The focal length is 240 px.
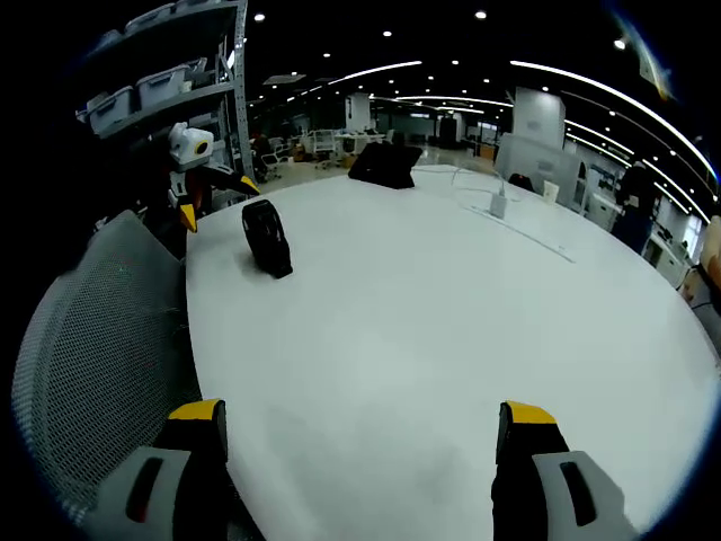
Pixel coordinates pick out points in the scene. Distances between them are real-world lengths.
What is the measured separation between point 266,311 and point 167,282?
21.6 cm

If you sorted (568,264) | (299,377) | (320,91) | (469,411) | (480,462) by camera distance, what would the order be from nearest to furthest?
1. (480,462)
2. (469,411)
3. (299,377)
4. (568,264)
5. (320,91)

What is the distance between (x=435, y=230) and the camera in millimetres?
397

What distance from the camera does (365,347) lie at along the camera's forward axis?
0.211 meters

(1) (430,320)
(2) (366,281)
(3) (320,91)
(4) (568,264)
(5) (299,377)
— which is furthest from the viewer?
(3) (320,91)

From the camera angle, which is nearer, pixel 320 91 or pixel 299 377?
pixel 299 377

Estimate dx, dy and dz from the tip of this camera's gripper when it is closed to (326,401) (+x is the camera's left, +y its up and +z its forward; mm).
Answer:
(33, -28, 44)

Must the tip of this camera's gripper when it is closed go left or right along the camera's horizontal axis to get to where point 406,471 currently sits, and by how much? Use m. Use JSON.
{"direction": "right", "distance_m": 0.025}

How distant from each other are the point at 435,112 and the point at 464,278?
18.793 feet

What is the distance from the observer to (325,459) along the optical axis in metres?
0.132

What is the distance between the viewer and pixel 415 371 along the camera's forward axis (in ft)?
0.624

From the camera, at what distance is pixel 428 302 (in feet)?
0.843

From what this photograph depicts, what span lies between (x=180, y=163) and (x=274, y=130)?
210.90 inches

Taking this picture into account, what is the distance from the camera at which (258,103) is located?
12.489 feet

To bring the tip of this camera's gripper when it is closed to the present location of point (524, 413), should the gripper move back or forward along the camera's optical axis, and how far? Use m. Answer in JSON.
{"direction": "back", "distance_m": 0.050}

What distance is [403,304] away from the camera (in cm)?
25.5

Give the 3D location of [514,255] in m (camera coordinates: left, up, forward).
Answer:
(-0.255, 0.052, 0.342)

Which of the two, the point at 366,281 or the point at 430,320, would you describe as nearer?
the point at 430,320

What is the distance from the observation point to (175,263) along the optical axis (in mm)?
336

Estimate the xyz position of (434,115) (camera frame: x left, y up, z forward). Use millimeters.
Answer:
(-1617, 3864, 4219)

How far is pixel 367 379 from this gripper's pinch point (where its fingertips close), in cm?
6.2

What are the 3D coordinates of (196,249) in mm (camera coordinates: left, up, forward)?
(314, 69, 369)

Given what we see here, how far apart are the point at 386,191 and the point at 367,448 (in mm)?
567

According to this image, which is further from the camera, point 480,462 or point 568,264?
point 568,264

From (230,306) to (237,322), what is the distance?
3.4 centimetres

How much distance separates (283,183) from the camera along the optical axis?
9.444 ft

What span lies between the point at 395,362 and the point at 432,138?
565.6 cm
